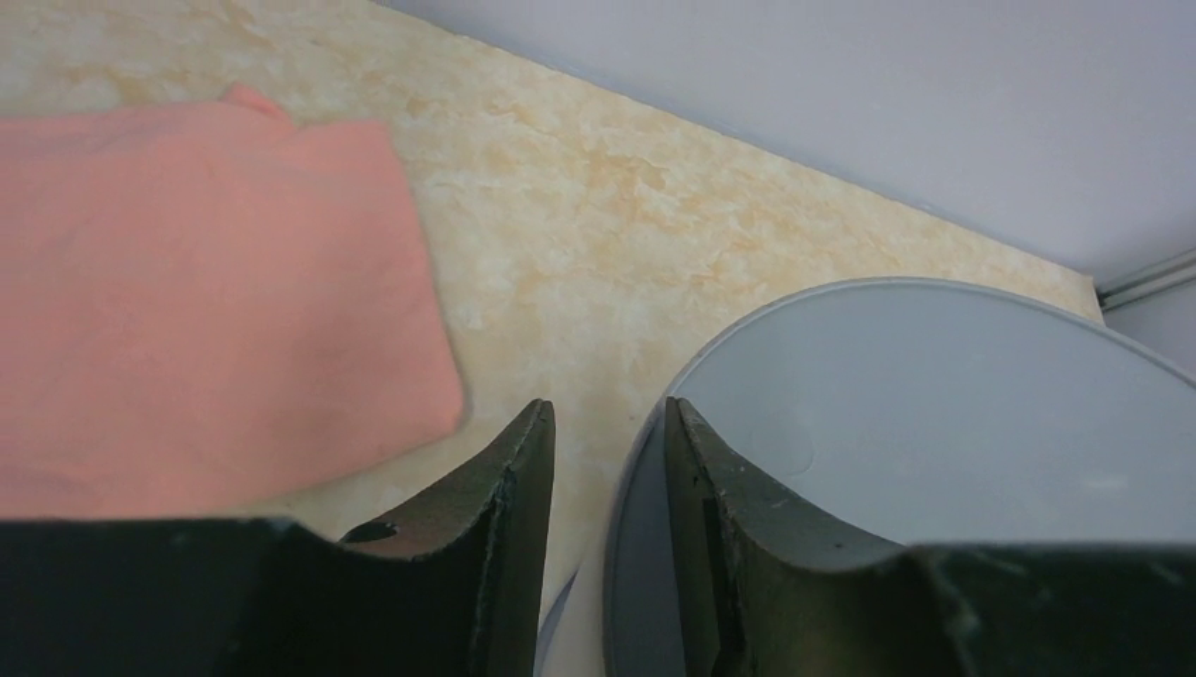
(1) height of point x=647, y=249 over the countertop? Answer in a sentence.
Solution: Its height is 0.000 metres.
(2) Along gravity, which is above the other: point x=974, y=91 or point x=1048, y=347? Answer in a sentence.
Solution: It's point x=1048, y=347.
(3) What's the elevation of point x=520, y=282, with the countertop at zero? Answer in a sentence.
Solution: Its height is 0.000 metres.
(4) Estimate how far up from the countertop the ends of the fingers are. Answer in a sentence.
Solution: The tips are 0.257 metres up.
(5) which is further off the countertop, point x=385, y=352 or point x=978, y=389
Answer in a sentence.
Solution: It's point x=978, y=389.
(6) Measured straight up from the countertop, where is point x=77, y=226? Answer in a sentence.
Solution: Its height is 0.027 metres.
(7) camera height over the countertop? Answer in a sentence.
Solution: The camera is at 0.390 metres.
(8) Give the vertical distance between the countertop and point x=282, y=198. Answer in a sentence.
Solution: It's 0.024 metres up.
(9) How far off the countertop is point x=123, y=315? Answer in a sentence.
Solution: It's 0.027 metres up.
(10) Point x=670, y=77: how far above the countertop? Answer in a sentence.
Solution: Its height is 0.032 metres.
